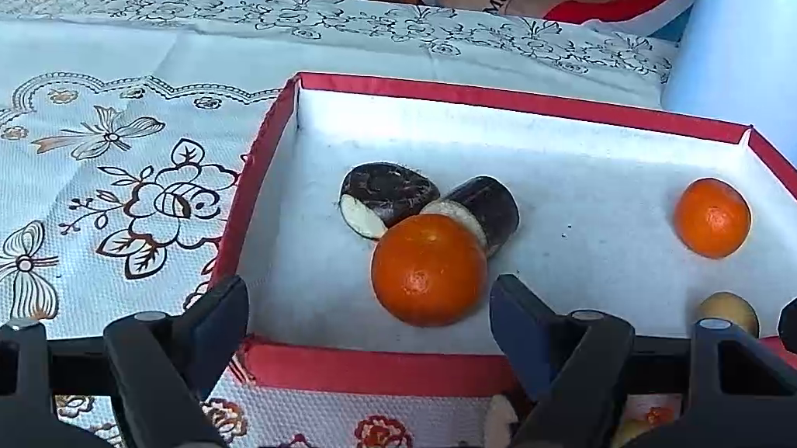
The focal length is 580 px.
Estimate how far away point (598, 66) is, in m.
0.52
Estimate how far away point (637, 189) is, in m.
0.32
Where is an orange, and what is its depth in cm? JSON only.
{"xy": [429, 269], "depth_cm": 20.3}
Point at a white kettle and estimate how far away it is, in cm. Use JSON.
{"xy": [765, 56], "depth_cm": 35.9}
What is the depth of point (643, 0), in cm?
139.7
